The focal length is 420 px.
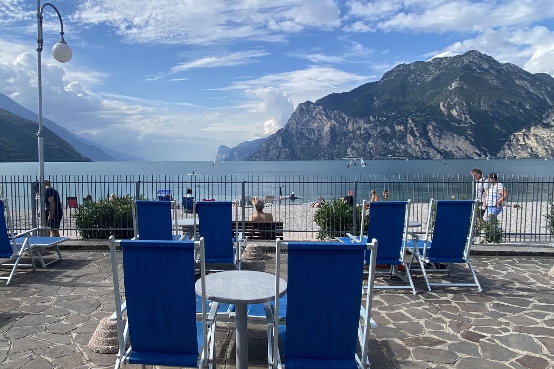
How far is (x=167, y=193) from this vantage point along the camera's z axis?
15399 mm

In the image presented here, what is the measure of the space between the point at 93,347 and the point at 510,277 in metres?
5.92

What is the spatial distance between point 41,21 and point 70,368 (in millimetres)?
8307

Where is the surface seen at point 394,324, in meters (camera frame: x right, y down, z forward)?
(1.20, 1.49, 4.58)

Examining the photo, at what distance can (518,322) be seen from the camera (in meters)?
4.76

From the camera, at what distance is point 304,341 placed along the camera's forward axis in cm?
260

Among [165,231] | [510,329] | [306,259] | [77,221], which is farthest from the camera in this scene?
[77,221]

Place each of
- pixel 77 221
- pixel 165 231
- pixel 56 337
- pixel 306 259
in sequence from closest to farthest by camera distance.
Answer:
pixel 306 259, pixel 56 337, pixel 165 231, pixel 77 221

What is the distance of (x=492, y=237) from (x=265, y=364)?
307 inches

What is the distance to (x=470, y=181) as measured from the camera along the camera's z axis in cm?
937

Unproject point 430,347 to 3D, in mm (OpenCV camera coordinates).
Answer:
(1382, 1505, 4042)

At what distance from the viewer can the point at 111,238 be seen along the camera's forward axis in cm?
233

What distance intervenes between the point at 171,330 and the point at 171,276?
0.35m

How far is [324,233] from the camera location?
9904mm

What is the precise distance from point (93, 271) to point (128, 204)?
11.9ft

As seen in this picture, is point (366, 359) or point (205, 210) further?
point (205, 210)

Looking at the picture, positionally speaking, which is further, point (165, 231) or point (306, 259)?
point (165, 231)

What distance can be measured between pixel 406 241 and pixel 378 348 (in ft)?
9.36

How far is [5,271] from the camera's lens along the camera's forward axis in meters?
6.21

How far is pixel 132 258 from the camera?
7.93 ft

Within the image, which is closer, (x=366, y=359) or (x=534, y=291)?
(x=366, y=359)

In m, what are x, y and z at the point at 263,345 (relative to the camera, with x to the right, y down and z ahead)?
(-0.14, 1.50, 3.88)

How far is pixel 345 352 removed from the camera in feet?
8.61
